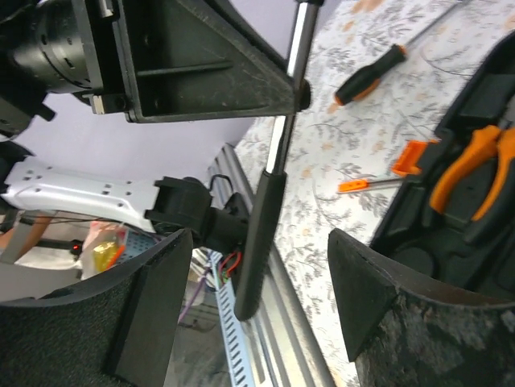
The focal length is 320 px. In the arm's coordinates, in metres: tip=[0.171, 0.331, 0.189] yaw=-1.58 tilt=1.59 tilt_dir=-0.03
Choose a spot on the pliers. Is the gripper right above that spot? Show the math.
Pliers: at (491, 141)
Going straight down, the gripper lands at: (444, 322)
Error right in the image ≈ 0.091 m
Error up in the image ≈ 0.104 m
Image right, in the arm's axes = (cos(yaw), sin(yaw)) = (cos(-1.58), sin(-1.58)) = (-0.009, -1.000)
Image up, in the arm's axes = (-sin(yaw), cos(yaw)) = (1.000, -0.009)
Move = error right * image right + error up * image up = 0.091 * (-0.009, -1.000) + 0.104 * (1.000, -0.009) = (0.103, -0.092) m
Target = tip + move = (0.171, 0.331) + (0.103, -0.092) = (0.274, 0.239) m
Distance to move = sqrt(0.103^2 + (-0.092)^2) = 0.138 m
Lined up (within 0.02 m)? 0.138 >= 0.02, so no
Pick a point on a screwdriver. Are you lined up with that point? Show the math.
Screwdriver: at (365, 80)
Going straight down, the gripper lands at: (444, 322)
Error right in the image ≈ 0.026 m (measured parallel to the ground, though from here the point appears left of the landing spot)
Error up in the image ≈ 0.284 m
Image right, in the arm's axes = (cos(yaw), sin(yaw)) = (cos(-1.58), sin(-1.58)) = (-0.009, -1.000)
Image up, in the arm's axes = (-sin(yaw), cos(yaw)) = (1.000, -0.009)
Move = error right * image right + error up * image up = 0.026 * (-0.009, -1.000) + 0.284 * (1.000, -0.009) = (0.284, -0.029) m
Target = tip + move = (0.171, 0.331) + (0.284, -0.029) = (0.455, 0.302) m
Distance to move = sqrt(0.284^2 + (-0.029)^2) = 0.285 m
Lined up (within 0.02 m)? 0.285 >= 0.02, so no
